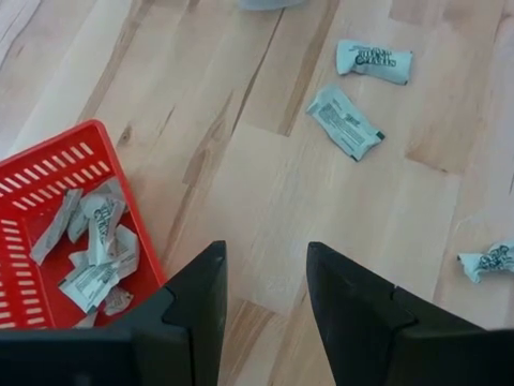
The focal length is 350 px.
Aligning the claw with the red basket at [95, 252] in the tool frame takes 11 cm to the left and 6 cm down.
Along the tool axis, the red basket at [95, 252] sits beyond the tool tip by 11 cm.
